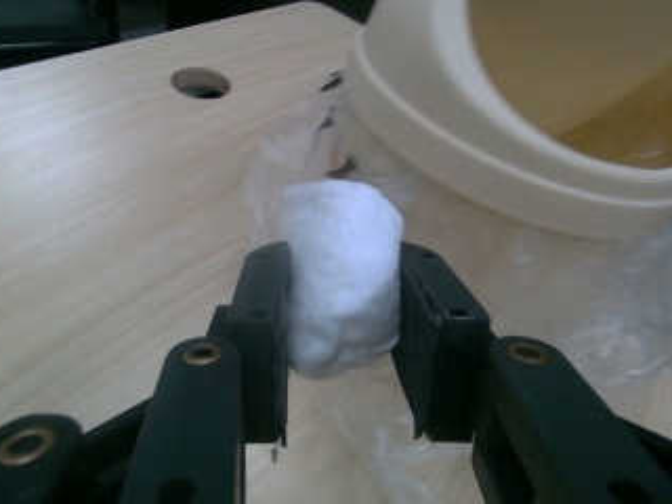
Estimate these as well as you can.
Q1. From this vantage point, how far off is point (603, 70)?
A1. ~18.6 cm.

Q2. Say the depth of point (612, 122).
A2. ~20.7 cm.

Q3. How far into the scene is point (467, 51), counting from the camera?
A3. ~13.4 cm.

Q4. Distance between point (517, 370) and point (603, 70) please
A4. ~16.7 cm.

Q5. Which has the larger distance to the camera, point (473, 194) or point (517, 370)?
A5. Point (473, 194).

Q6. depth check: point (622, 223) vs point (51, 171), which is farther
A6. Point (51, 171).

